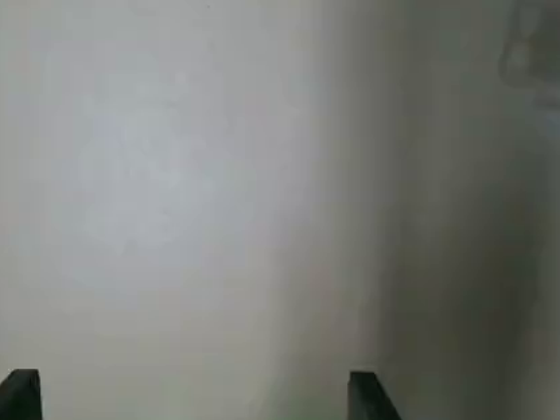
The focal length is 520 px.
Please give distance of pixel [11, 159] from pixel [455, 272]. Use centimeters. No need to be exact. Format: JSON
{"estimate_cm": 54}
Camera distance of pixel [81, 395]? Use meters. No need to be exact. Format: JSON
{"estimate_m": 0.69}
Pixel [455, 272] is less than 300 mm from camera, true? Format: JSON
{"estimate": false}
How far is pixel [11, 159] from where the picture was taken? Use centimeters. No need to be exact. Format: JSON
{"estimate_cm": 58}
